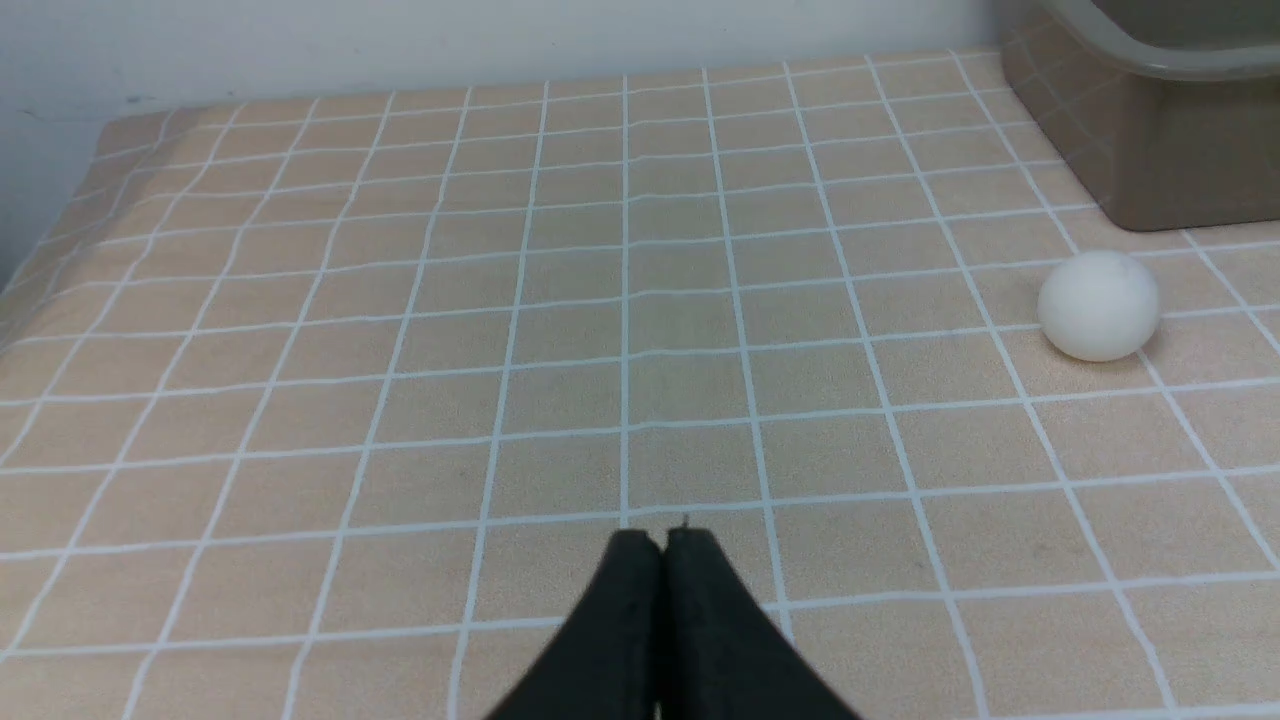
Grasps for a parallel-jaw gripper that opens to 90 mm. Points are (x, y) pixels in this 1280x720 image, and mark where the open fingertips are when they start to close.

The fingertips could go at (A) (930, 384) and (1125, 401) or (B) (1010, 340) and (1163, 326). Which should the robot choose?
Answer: B

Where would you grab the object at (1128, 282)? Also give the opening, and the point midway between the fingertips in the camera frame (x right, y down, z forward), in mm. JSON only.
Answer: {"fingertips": [[1002, 314], [1180, 357]], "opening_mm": 61, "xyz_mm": [163, -13, 333]}

